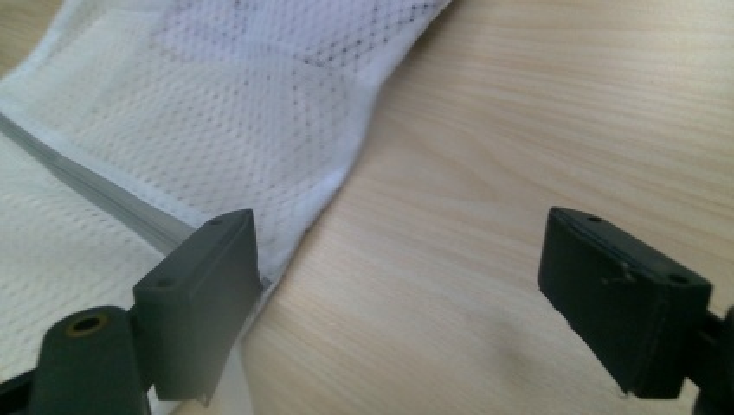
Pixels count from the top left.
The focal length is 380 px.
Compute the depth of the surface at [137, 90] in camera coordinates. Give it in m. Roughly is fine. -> I'd estimate 0.23m.
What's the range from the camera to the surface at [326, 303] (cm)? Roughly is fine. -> It's roughly 16cm from the lens.
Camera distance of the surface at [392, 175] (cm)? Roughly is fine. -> Somewhere near 18cm.
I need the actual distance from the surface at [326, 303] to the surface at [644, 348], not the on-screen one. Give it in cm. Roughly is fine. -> That's roughly 11cm.
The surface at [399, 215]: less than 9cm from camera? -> No
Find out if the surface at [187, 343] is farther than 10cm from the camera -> No
